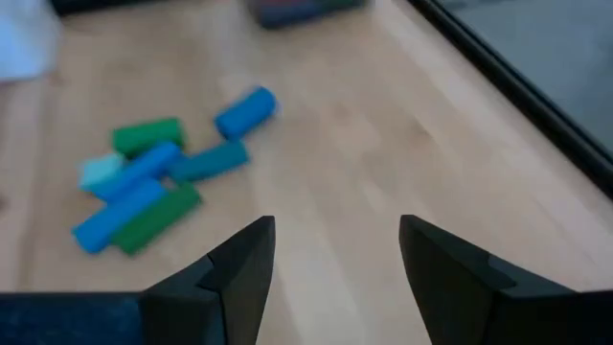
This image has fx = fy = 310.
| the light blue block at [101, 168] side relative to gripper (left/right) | left |
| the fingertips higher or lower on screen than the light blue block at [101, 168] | lower |
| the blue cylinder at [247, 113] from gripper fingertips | 0.224 meters |
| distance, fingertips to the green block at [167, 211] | 0.199 meters |
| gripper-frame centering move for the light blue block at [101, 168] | left: 0.201 meters, then down: 0.037 meters |
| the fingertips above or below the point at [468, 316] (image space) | above |
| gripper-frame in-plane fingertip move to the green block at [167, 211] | left: 0.130 meters, then down: 0.064 meters |
